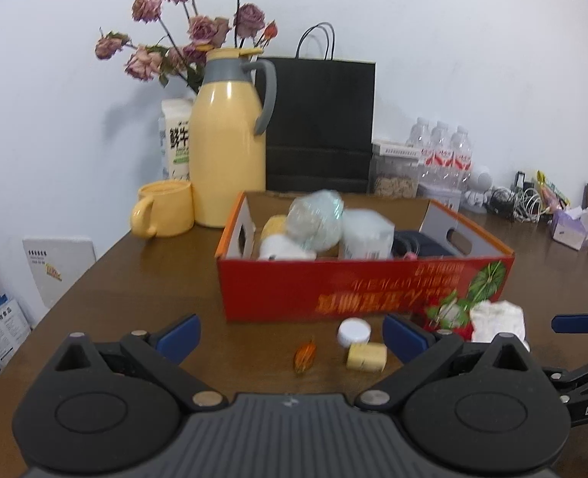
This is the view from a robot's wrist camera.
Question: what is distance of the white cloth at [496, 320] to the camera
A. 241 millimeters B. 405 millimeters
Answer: A

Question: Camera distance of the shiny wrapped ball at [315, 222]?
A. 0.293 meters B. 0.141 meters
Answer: A

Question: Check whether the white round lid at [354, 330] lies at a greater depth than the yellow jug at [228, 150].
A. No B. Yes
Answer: A

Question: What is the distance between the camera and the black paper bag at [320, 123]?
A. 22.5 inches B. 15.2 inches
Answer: A

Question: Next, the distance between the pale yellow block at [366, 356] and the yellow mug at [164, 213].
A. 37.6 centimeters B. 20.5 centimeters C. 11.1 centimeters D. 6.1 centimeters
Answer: A

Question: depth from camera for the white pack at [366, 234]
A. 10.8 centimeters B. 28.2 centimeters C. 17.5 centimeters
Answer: B

